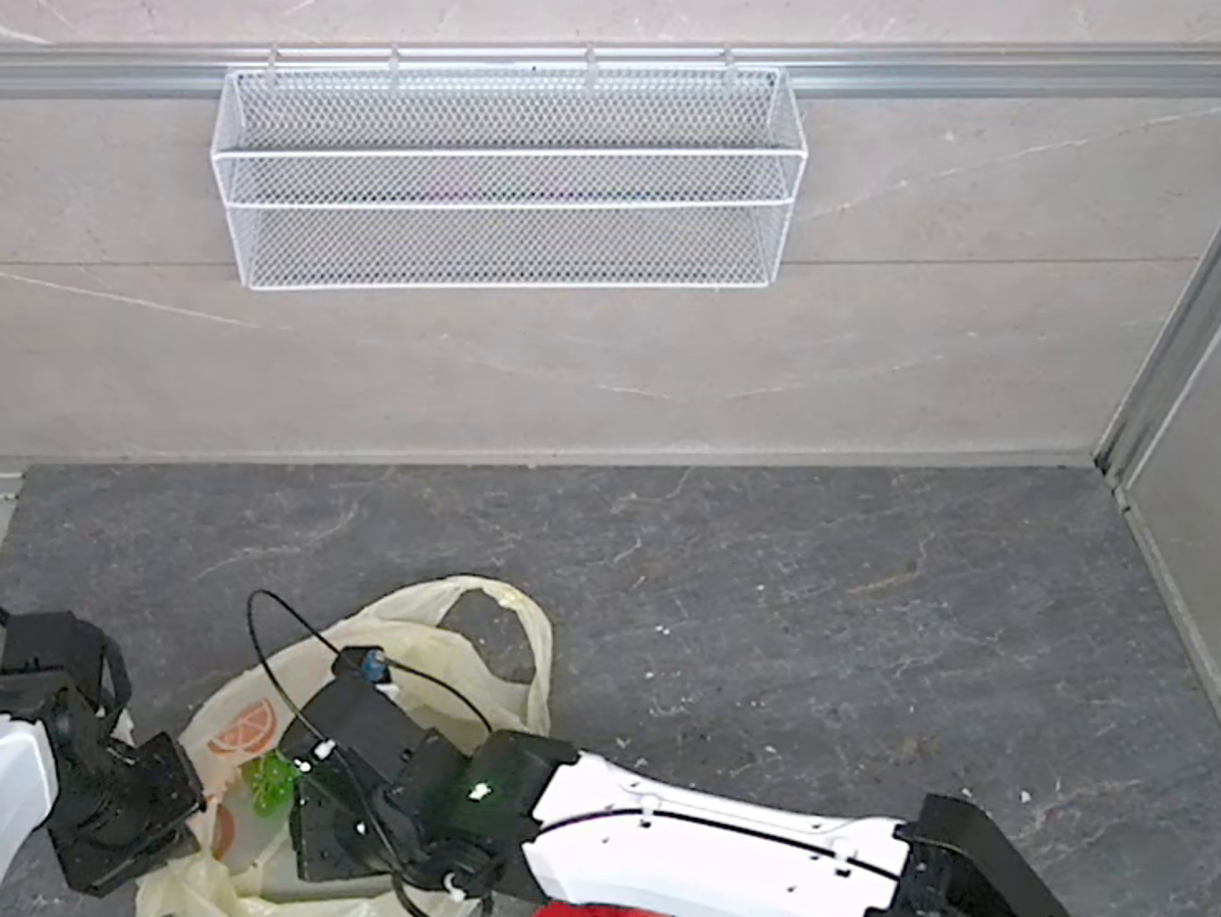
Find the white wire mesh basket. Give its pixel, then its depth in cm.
(315, 196), 95.2 cm
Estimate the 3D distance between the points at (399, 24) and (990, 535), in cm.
72.2
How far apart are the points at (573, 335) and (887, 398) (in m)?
0.33
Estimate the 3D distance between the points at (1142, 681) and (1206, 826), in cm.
14.2
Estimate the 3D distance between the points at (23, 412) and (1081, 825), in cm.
104.0
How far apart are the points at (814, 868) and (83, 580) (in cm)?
81.2
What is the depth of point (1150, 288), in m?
1.10
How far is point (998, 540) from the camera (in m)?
1.17
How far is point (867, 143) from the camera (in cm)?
99.4
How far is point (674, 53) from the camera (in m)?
0.92
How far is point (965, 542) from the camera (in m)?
1.17
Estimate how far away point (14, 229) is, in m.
1.06
